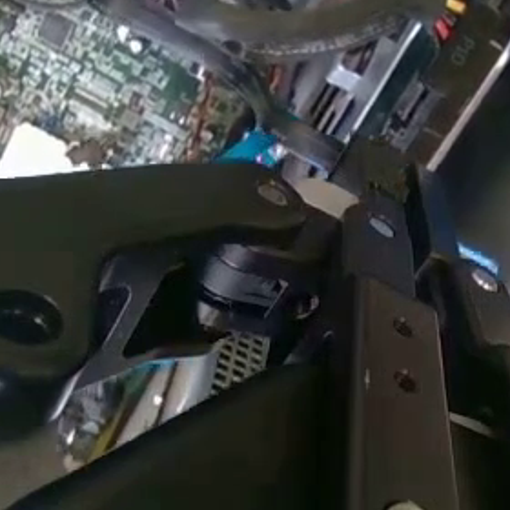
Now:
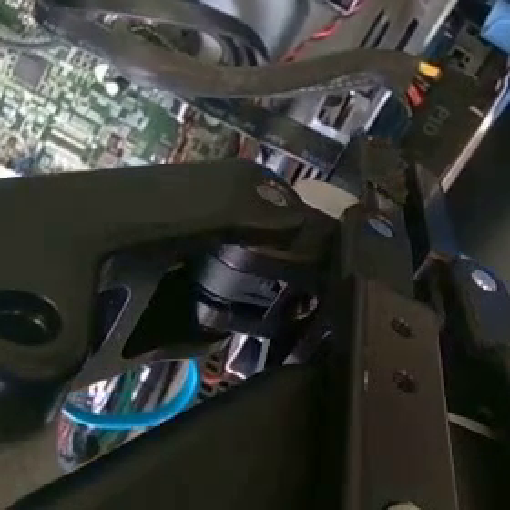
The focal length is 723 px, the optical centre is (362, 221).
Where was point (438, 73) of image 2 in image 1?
[463, 8]
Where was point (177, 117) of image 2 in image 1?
[197, 76]
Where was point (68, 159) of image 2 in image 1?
[91, 117]
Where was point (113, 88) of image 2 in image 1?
[136, 46]
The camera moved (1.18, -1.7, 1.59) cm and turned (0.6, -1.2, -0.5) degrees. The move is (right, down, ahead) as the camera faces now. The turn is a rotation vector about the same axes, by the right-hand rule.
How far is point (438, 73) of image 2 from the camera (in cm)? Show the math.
Match in image 1: (463, 8)
Lens distortion: small
Corrected for the turn = (463, 8) rotated by (-0.6, 1.2, 0.5) degrees = (480, 16)
Disparity in y = 16 - 73 = -57 px
Pixels from centre = 16 - 221 = -205 px
Depth = (focal length × move down - pixels from centre × move ahead) / disparity = (723 × (-1.7) - (-205) × 1.59) / (-57) = (-1229.1 - (-325.95)) / (-57) = -903.15 / (-57) = 15.8 cm
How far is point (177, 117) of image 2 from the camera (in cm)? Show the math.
Match in image 1: (197, 76)
Lens distortion: small
Corrected for the turn = (197, 76) rotated by (-0.6, 1.2, 0.5) degrees = (214, 83)
Disparity in x = 214 - 177 = 37 px
Pixels from centre = 214 - 362 = -148 px
Depth = (focal length × move right - pixels from centre × move ahead) / disparity = (723 × 1.18 - (-148) × 1.59) / 37 = (853.14 - (-235.32)) / 37 = 1088.46 / 37 = 29.4 cm
